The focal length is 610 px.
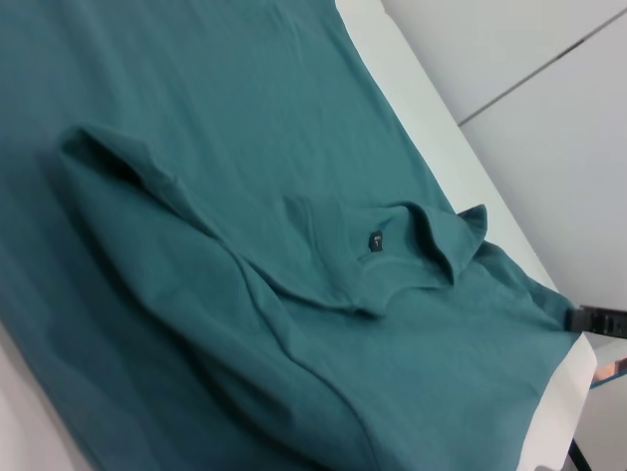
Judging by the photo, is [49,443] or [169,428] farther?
[169,428]

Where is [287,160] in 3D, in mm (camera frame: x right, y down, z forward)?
(-17, -50, 406)

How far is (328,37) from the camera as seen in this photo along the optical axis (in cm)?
60.9

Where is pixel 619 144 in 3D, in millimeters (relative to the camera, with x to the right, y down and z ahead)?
(431, -129, 870)

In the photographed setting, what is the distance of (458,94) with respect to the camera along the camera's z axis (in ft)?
3.161

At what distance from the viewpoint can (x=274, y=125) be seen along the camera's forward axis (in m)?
0.419

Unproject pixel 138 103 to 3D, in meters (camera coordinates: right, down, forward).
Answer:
(-0.089, -0.067, 0.308)

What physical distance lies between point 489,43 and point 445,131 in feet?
0.648

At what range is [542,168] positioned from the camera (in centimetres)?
92.1

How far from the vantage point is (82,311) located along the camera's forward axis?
0.218 meters

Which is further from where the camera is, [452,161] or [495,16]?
[495,16]

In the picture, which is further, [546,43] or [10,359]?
[546,43]

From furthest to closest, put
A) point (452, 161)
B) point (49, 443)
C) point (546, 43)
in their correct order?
point (546, 43) > point (452, 161) > point (49, 443)

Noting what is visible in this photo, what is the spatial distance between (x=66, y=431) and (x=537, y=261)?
2.562 feet

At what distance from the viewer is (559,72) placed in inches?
35.17

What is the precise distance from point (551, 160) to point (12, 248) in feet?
2.782

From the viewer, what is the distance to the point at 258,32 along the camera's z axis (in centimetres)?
48.0

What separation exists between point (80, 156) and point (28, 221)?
3.9 cm

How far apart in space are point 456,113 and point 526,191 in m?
0.164

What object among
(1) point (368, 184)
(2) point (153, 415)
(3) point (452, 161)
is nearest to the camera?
(2) point (153, 415)

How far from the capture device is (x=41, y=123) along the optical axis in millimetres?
245

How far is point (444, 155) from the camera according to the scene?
76.0cm

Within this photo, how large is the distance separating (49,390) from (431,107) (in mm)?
732
